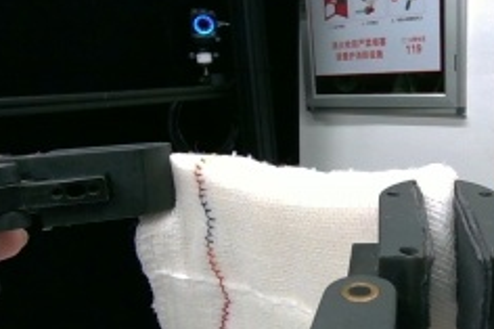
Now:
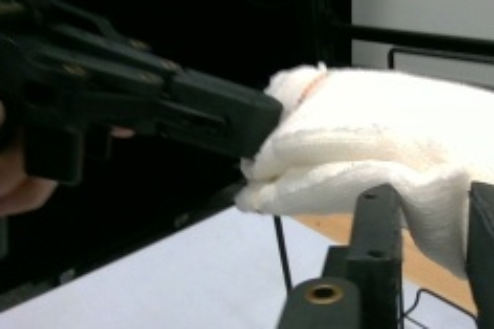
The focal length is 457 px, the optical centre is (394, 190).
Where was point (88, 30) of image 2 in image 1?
moved
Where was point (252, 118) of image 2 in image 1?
moved
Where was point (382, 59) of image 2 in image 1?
hidden
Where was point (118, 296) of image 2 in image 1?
out of view
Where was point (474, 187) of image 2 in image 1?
moved
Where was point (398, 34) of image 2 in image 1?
hidden
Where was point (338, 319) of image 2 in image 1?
on the gripper
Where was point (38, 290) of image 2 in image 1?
out of view
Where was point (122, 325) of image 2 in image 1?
out of view
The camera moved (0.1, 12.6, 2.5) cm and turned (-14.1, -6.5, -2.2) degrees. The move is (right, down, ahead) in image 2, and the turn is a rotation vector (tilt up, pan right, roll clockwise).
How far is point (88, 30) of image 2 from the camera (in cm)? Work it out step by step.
Match in image 1: it moved, so can't triangulate
Depth ≈ 18.6 cm
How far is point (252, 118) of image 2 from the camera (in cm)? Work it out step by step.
Match in image 1: it moved, so can't triangulate
Depth ≈ 17.0 cm
